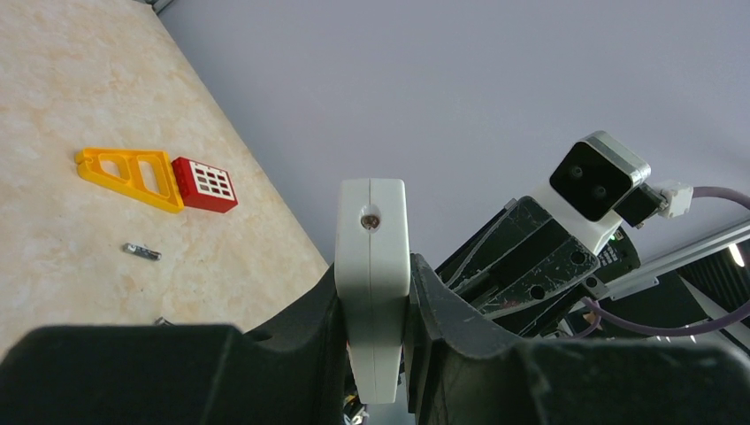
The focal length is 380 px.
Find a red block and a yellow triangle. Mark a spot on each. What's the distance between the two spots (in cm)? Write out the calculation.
Red block: pixel (204, 183), depth ~ 57.3 cm
Yellow triangle: pixel (128, 185), depth ~ 47.2 cm
Difference in the image plane ~ 5.0 cm
Depth difference = 57.3 - 47.2 = 10.1 cm
Total distance = sqrt(difference in the image plane**2 + depth difference**2) = sqrt(5.0**2 + 10.1**2) = 11.3 cm
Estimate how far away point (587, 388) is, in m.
0.03
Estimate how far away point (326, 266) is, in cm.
86.1
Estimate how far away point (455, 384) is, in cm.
6.2
